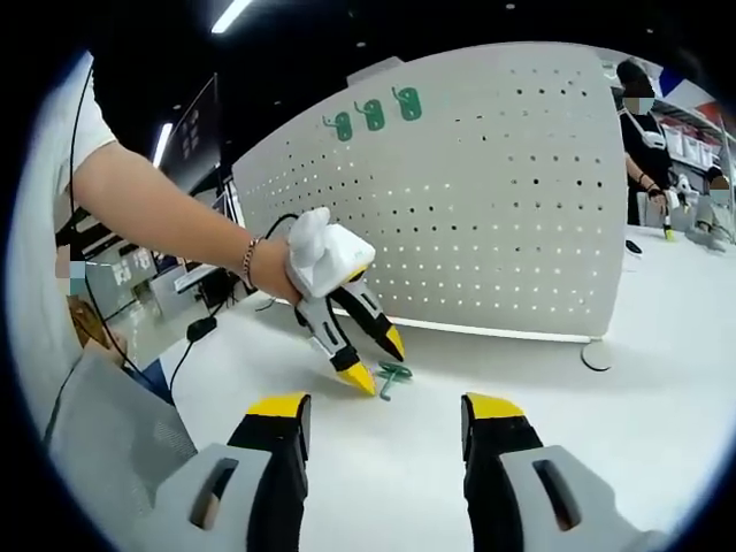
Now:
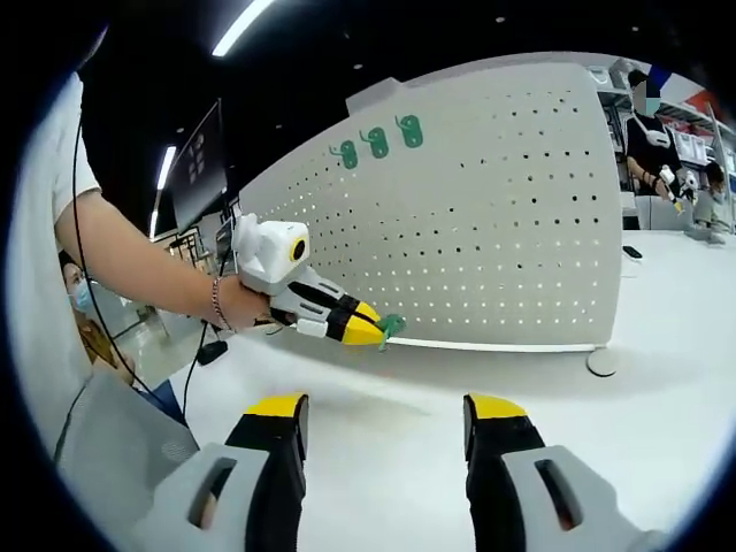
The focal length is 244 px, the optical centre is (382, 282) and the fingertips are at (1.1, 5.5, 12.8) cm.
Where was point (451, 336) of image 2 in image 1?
[442, 317]
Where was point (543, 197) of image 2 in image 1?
[546, 179]
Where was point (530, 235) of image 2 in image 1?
[530, 217]
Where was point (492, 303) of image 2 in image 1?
[487, 285]
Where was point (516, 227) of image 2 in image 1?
[516, 208]
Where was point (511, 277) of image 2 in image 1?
[508, 260]
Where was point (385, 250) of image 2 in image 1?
[378, 225]
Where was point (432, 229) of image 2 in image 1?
[428, 205]
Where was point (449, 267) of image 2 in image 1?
[443, 245]
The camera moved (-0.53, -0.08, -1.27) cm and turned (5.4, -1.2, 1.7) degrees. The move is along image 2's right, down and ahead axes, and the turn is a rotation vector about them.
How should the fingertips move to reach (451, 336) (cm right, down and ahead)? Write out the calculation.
In image 1: (442, 317)
Lens distortion: small
Without the rotation = (442, 317) rotated by (-5.4, 1.2, -1.7) degrees = (450, 339)
Parallax in y = 339 − 336 = 3 px, too small to triangulate
Depth by eye ≈ 35.4 cm
Right of the camera ≈ 10.5 cm
Down from the camera ≈ 8.1 cm
From the fingertips = (right, down, depth) − fingertips = (10.5, 8.1, 35.4) − (1.1, 5.5, 12.8) = (9.4, 2.6, 22.6) cm
Would the fingertips close on that exact spot? no
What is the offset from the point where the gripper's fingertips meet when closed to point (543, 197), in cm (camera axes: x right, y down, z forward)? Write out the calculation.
In image 1: (546, 179)
Lens distortion: too large to triangulate
Depth by eye ≈ 21.7 cm
Right of the camera ≈ 18.0 cm
Down from the camera ≈ -9.6 cm
From the fingertips = (right, down, depth) − fingertips = (18.0, -9.6, 21.7) − (1.1, 5.5, 12.8) = (16.9, -15.1, 8.9) cm
Would the fingertips close on that exact spot? no
